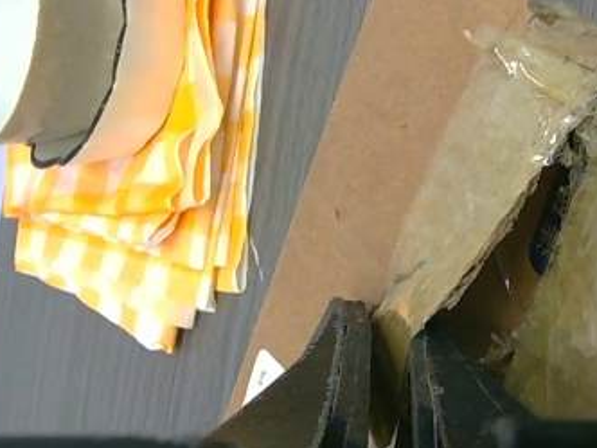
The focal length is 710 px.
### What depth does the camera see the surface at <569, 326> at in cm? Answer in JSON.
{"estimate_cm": 11}

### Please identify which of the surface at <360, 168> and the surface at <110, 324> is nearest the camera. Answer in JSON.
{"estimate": "surface at <360, 168>"}

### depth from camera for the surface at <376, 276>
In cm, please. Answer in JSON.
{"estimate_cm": 15}

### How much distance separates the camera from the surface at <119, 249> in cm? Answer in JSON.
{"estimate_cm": 43}

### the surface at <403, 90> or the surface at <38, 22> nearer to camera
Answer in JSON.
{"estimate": "surface at <403, 90>"}

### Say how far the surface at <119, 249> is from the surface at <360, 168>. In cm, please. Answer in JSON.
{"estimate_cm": 30}

